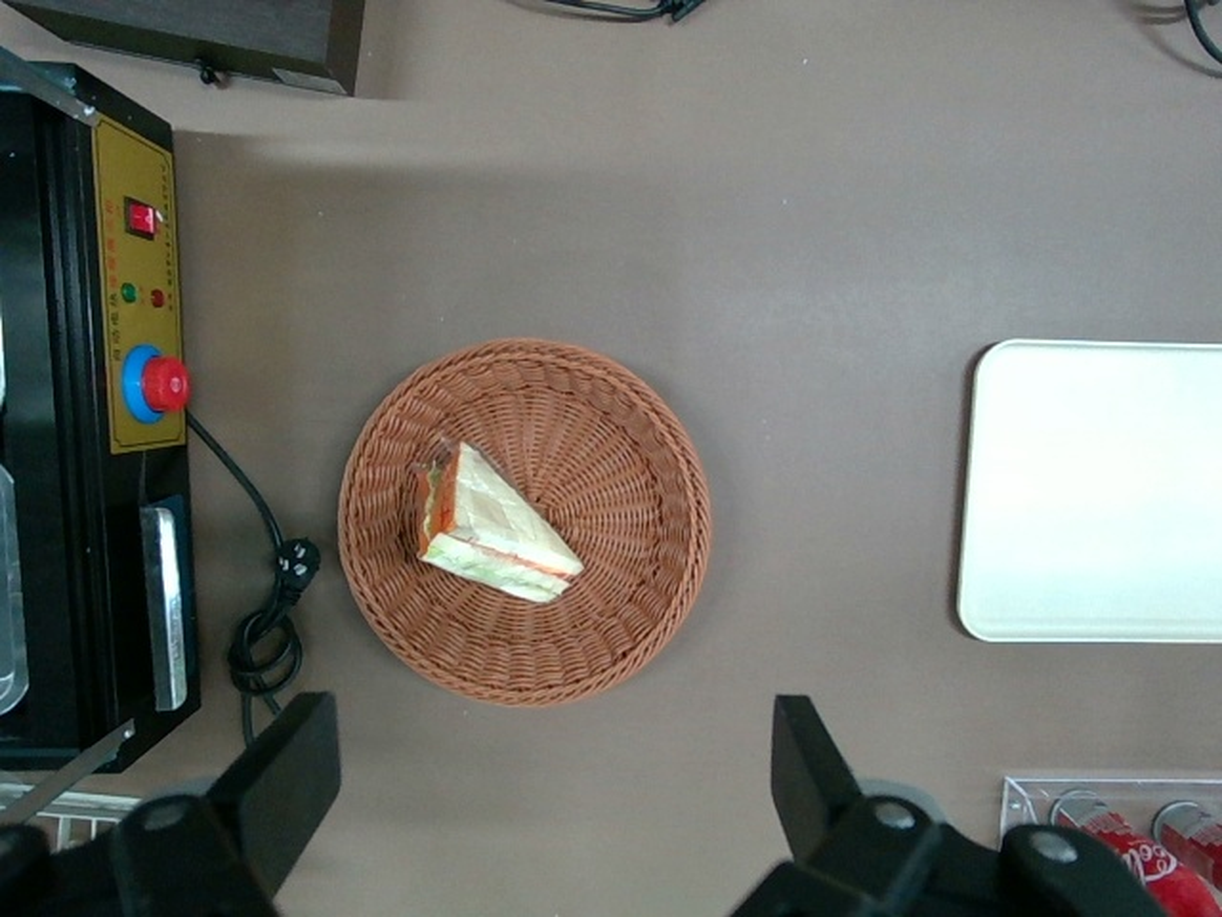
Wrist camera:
The round reddish-brown wicker basket lies at roughly 613 mm from the camera.
From the image, the width of the round reddish-brown wicker basket is estimated at 288 mm.
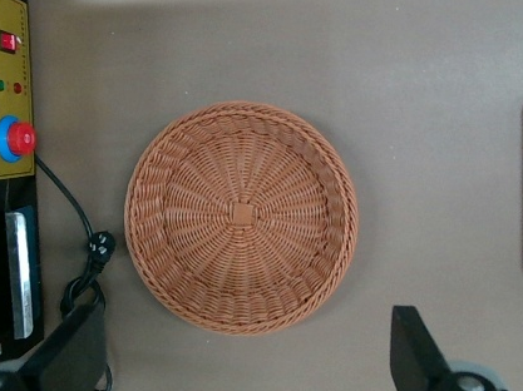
The round reddish-brown wicker basket lies at roughly 642 mm from the camera.
